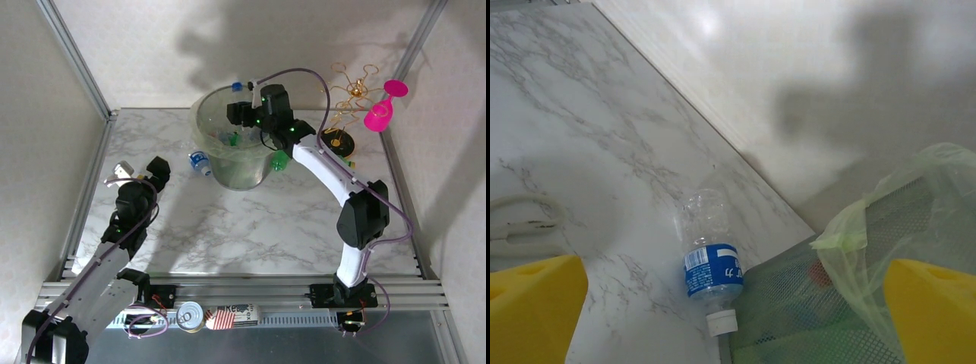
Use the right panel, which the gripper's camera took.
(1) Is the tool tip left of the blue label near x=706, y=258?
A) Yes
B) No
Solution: B
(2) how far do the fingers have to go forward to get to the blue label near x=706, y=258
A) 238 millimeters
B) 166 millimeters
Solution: B
